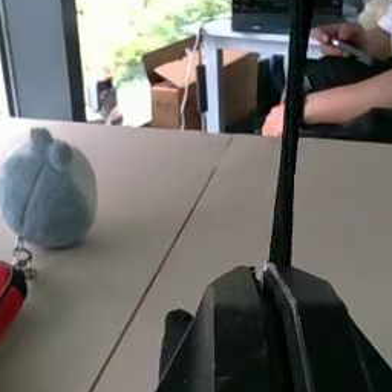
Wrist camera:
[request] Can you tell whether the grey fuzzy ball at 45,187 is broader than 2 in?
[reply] Yes
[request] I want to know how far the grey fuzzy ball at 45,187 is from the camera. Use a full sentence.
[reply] The range from the camera to the grey fuzzy ball at 45,187 is 384 mm.
